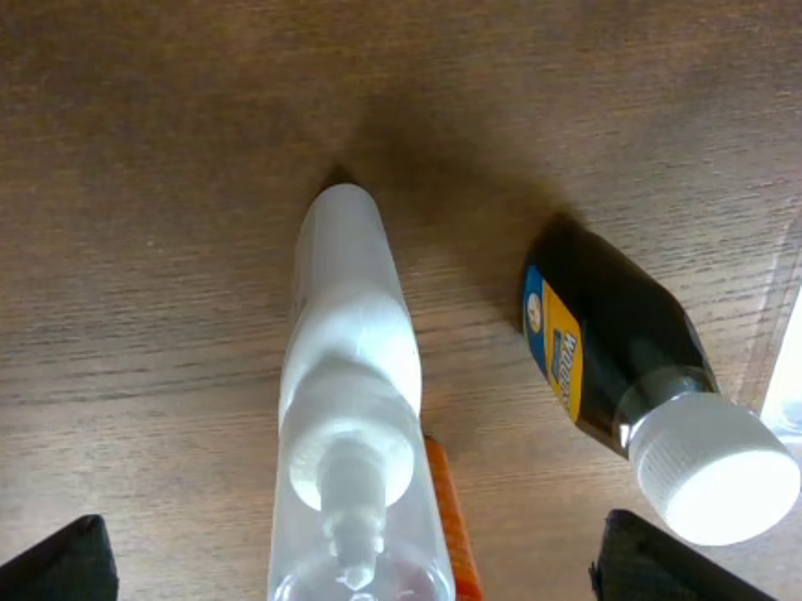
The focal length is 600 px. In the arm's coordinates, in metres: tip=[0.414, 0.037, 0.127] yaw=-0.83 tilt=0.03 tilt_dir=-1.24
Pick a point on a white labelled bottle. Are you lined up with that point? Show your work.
White labelled bottle: pixel (362, 577)
Spot straight below the gripper: (354, 545)
Offset right in the image: about 0.002 m
Offset up in the image: about -0.003 m
Image right, in the arm's axes = (cos(yaw), sin(yaw)) = (cos(-0.83), sin(-0.83)) = (0.675, -0.738)
Image up, in the arm's axes = (-sin(yaw), cos(yaw)) = (0.738, 0.675)
Move = offset right * image right + offset up * image up = 0.002 * (0.675, -0.738) + (-0.003) * (0.738, 0.675) = (-0.001, -0.004) m
New position = tip + move = (0.414, 0.037) + (-0.001, -0.004) = (0.413, 0.033) m
Distance to move = sqrt((-0.001)^2 + (-0.004)^2) = 0.004 m
Lined up (within 0.02 m)? 0.004 < 0.02, so yes
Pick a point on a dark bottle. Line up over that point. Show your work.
Dark bottle: pixel (614, 347)
Spot straight below the gripper: (354, 545)
Offset right in the image: about 0.071 m
Offset up in the image: about -0.001 m
Image right, in the arm's axes = (cos(yaw), sin(yaw)) = (cos(-0.83), sin(-0.83)) = (0.675, -0.738)
Image up, in the arm's axes = (-sin(yaw), cos(yaw)) = (0.738, 0.675)
Move = offset right * image right + offset up * image up = 0.071 * (0.675, -0.738) + (-0.001) * (0.738, 0.675) = (0.047, -0.053) m
New position = tip + move = (0.414, 0.037) + (0.047, -0.053) = (0.461, -0.016) m
Distance to move = sqrt(0.047^2 + (-0.053)^2) = 0.071 m
Already lined up (within 0.02 m)? 0.071 >= 0.02, so no
